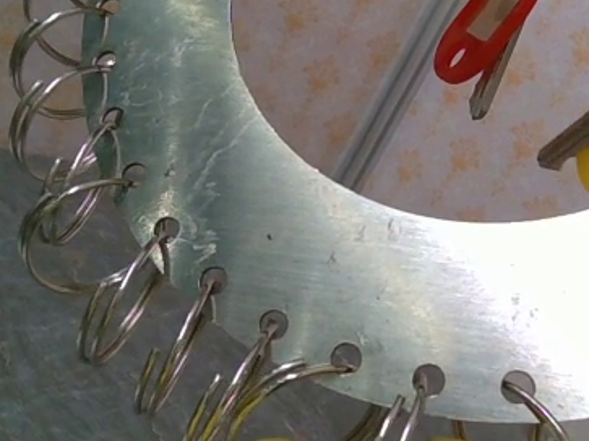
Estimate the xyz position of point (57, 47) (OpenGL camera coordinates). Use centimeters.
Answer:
(-23.9, 17.6, -67.4)

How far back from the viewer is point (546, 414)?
0.08m

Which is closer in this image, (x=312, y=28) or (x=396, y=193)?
(x=312, y=28)

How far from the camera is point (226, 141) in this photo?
0.10 m

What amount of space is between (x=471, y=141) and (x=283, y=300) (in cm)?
75.0

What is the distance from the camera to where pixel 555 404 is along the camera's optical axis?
0.08 metres

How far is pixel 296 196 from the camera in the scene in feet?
0.31

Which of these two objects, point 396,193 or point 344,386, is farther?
point 396,193

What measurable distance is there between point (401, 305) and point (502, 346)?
0.01 meters

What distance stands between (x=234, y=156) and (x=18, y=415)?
1.138 ft

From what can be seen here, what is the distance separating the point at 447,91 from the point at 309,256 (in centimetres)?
80.0

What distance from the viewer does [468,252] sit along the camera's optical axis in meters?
0.09

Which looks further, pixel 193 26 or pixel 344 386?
pixel 193 26

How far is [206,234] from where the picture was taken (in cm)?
9.7

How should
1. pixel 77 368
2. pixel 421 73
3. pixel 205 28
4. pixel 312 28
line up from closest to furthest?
pixel 205 28, pixel 77 368, pixel 312 28, pixel 421 73

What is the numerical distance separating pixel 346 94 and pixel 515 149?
249 millimetres

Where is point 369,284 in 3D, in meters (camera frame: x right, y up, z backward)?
(0.011, -0.009, -0.088)

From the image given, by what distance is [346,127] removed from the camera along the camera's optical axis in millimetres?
906

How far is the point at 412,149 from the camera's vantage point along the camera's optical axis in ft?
2.88

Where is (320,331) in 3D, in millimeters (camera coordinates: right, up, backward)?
(4, -15, -88)

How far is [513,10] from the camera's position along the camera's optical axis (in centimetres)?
12.9

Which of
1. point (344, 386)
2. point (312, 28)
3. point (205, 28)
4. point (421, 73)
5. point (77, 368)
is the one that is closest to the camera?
point (344, 386)

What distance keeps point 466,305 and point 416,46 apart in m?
0.82
